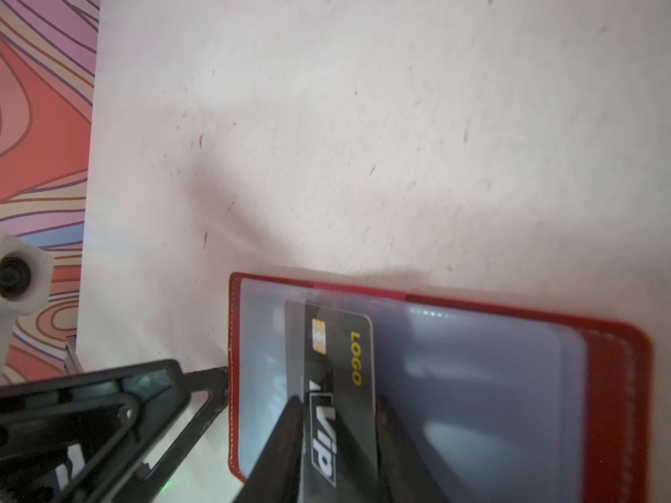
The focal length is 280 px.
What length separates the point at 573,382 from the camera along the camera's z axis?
0.068m

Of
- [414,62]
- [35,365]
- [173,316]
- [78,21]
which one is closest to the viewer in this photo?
[414,62]

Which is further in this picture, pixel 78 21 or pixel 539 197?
pixel 78 21

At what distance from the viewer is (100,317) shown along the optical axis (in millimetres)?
338

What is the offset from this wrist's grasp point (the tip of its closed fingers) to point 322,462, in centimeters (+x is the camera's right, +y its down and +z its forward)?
(-0.5, 1.9, 0.3)

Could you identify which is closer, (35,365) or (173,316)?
(173,316)

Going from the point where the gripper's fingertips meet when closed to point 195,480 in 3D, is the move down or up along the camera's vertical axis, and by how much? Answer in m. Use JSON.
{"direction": "down", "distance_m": 0.098}

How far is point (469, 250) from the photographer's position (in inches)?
3.42

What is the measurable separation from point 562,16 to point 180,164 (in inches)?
8.70

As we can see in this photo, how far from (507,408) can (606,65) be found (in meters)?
0.084

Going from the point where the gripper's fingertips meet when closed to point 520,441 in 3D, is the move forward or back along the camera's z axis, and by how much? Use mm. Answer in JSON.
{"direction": "back", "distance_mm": 21}

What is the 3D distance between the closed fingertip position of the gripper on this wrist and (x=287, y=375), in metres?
0.035

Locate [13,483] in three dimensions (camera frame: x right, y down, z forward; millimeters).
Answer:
(-132, 89, 115)

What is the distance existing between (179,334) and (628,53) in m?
0.256

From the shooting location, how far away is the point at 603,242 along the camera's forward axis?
0.069 meters

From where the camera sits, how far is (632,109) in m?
0.066

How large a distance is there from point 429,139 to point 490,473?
9.5cm

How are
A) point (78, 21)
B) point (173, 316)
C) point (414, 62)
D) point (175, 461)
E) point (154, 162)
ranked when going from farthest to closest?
point (78, 21)
point (154, 162)
point (173, 316)
point (175, 461)
point (414, 62)

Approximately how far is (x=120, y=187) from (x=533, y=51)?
1.179 ft

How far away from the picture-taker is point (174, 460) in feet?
0.489

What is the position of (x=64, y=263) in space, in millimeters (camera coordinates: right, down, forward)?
(-412, 16, 428)

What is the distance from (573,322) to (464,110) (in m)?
0.063

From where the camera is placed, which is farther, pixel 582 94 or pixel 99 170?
pixel 99 170

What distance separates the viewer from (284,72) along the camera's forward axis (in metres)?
0.139

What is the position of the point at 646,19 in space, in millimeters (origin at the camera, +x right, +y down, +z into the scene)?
(72, -50, 65)

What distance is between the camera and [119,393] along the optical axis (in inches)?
5.03

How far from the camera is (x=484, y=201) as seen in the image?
84 millimetres
